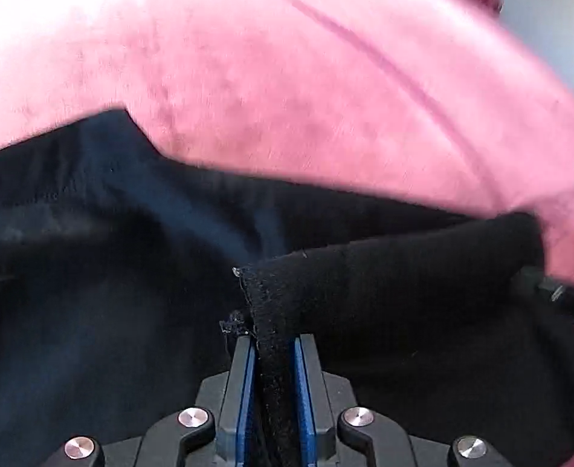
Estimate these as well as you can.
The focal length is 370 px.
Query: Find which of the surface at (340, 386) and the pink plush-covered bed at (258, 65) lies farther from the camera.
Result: pink plush-covered bed at (258, 65)
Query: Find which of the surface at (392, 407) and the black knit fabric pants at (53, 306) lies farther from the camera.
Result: surface at (392, 407)
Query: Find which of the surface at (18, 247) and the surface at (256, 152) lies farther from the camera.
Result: surface at (256, 152)
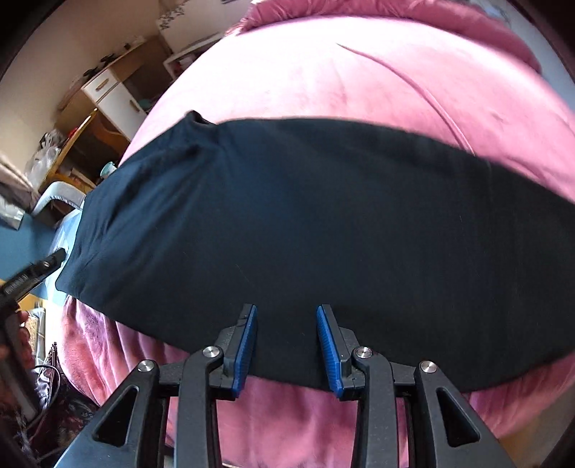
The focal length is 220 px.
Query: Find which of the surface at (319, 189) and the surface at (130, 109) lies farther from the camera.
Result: surface at (130, 109)
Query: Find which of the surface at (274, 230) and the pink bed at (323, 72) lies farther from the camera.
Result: pink bed at (323, 72)
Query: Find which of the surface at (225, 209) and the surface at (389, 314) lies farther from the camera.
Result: surface at (225, 209)
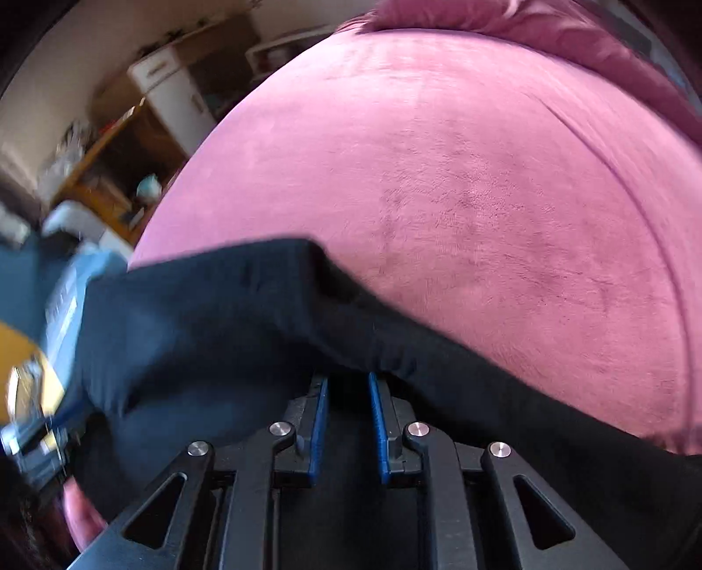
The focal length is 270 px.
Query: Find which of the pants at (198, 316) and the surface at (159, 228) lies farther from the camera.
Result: surface at (159, 228)
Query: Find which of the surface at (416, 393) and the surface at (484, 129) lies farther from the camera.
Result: surface at (484, 129)
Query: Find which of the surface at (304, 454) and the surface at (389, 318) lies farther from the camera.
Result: surface at (389, 318)
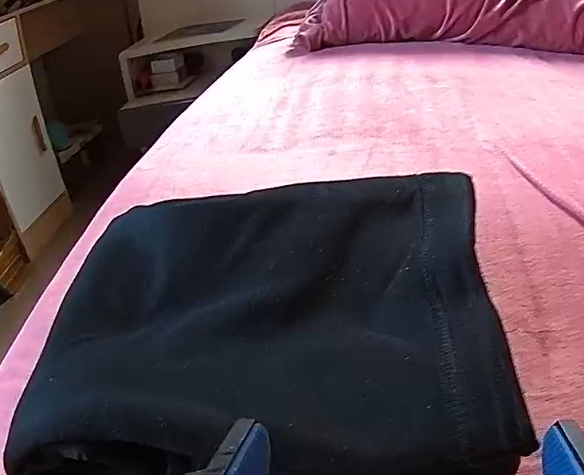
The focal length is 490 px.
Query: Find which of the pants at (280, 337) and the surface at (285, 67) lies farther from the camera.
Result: surface at (285, 67)
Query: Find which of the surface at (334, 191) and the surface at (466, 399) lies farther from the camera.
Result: surface at (334, 191)
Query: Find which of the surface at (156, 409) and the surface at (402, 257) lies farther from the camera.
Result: surface at (402, 257)
